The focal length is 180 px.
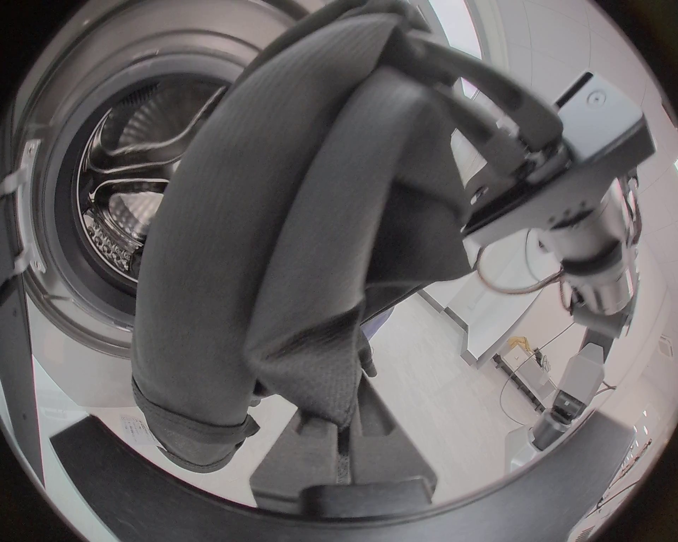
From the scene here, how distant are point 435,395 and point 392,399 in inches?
13.79

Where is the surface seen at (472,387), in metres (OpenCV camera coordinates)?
(1.014, 0.888, 1.043)

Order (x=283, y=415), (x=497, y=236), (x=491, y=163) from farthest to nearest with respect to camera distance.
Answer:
(x=283, y=415), (x=497, y=236), (x=491, y=163)

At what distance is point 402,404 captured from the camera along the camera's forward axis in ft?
2.202

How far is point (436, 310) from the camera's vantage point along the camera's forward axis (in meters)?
2.143

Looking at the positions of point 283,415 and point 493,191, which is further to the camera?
point 283,415

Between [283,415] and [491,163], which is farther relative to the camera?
[283,415]

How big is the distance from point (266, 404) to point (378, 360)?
62.2 centimetres

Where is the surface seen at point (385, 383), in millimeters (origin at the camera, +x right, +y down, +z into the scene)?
(214, 519, 743)

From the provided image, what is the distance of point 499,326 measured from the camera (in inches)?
49.99

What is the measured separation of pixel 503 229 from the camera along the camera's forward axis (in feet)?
0.233

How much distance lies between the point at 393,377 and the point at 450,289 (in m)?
1.682

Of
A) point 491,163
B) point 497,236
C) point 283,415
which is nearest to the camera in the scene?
point 491,163

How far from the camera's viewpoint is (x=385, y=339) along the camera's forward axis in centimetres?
104.5

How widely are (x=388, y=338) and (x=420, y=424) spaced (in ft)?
1.753

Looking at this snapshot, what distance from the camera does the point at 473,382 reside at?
111.1 centimetres

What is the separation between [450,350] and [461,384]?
0.409 meters

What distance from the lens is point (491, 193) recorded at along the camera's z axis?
0.073 meters

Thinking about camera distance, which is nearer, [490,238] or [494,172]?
[494,172]

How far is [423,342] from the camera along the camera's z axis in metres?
1.258

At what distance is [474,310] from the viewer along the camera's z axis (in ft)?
6.540

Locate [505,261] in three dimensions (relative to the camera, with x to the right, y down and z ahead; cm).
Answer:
(201.4, -11.1, 173.5)

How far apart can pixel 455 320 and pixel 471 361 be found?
0.927 metres
